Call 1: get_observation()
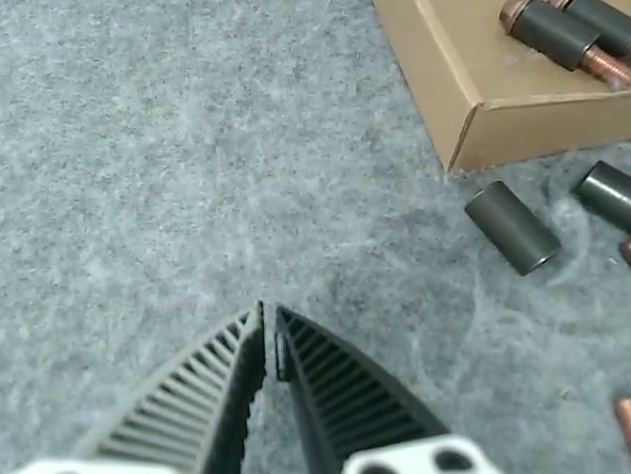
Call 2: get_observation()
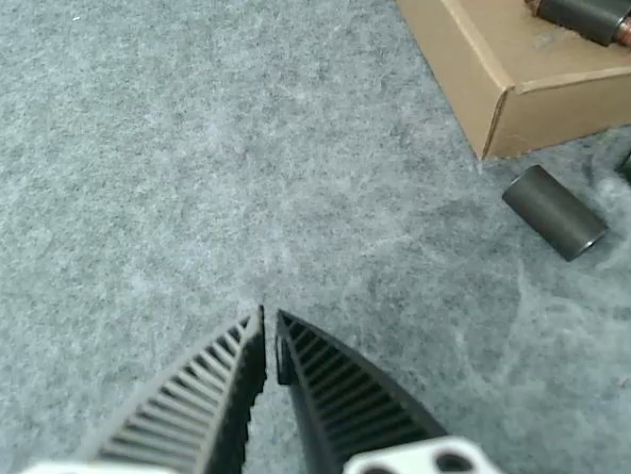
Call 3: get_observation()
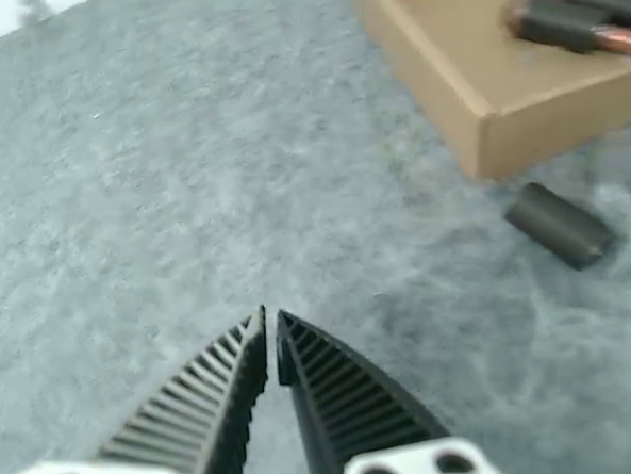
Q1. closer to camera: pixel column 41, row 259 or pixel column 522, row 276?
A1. pixel column 522, row 276

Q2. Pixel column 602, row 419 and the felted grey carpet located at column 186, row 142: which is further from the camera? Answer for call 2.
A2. felted grey carpet located at column 186, row 142

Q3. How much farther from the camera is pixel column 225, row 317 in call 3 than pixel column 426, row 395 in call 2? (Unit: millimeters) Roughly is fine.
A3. 25

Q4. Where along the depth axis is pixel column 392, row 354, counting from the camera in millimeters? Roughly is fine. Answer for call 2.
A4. 171

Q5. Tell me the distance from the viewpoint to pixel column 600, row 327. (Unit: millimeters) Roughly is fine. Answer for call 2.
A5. 166

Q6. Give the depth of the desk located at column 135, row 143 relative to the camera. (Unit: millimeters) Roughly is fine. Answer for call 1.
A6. 210

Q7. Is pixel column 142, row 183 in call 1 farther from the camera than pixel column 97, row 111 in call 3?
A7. No.

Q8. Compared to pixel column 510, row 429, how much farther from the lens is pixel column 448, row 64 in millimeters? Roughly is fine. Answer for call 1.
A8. 26

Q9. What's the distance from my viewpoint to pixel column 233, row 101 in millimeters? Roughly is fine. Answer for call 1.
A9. 217

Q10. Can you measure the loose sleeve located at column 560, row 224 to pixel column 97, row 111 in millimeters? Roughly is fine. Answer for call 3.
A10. 232

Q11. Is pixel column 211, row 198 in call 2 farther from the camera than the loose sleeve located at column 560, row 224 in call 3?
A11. Yes.

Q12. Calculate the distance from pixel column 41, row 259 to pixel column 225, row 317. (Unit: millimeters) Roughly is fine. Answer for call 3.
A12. 106

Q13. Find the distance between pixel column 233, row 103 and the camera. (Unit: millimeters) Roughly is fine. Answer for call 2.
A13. 227

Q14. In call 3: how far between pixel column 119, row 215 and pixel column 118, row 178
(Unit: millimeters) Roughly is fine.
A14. 22

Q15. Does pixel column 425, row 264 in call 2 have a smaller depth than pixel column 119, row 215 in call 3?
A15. Yes.

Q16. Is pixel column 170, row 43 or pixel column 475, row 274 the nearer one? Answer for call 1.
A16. pixel column 475, row 274

